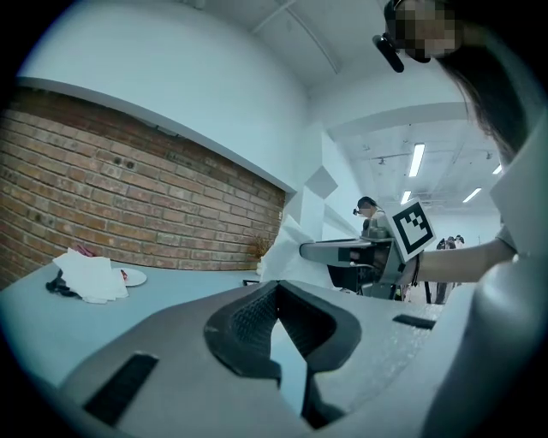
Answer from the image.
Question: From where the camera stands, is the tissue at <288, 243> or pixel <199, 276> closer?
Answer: The tissue at <288, 243>.

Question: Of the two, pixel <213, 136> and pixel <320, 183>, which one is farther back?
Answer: Pixel <320, 183>.

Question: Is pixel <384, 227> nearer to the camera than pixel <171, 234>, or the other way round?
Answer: Pixel <384, 227>.

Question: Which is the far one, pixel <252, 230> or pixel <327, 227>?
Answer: Pixel <327, 227>.

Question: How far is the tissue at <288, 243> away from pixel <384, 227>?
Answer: 145mm.

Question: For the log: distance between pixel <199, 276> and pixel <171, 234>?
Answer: 251mm.

